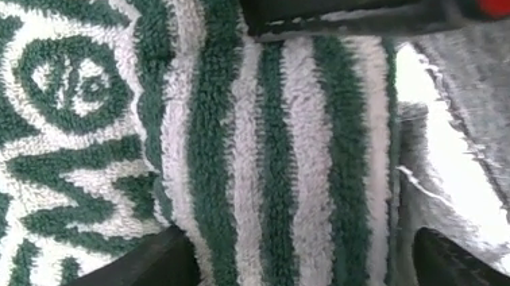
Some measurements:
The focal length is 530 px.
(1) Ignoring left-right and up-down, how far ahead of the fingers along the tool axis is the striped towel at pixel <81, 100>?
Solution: 35 mm.
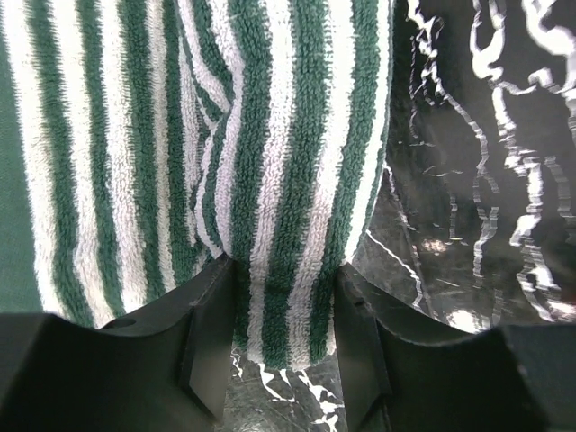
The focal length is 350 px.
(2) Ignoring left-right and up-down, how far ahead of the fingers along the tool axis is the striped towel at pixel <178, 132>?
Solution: 56 mm.
